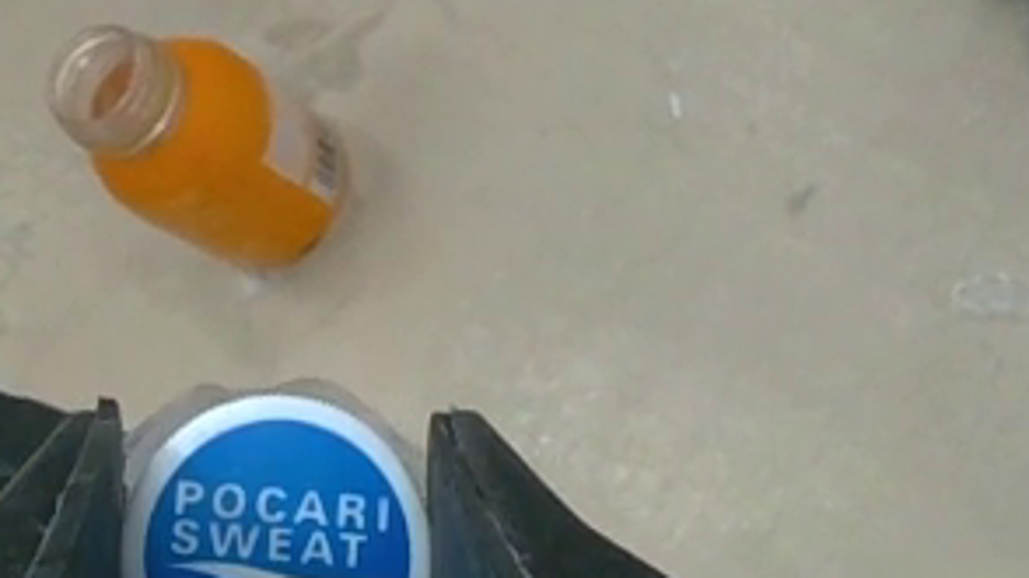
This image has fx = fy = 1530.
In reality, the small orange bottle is 6 centimeters wide.
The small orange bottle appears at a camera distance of 49 centimeters.
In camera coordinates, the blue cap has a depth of 12 centimeters.
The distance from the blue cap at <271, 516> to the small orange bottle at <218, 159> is 37 centimeters.
